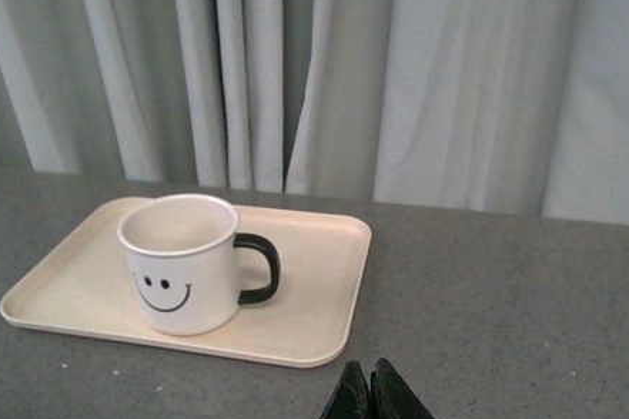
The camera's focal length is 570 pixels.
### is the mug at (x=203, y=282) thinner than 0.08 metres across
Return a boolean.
False

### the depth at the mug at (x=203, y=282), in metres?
0.440 metres.

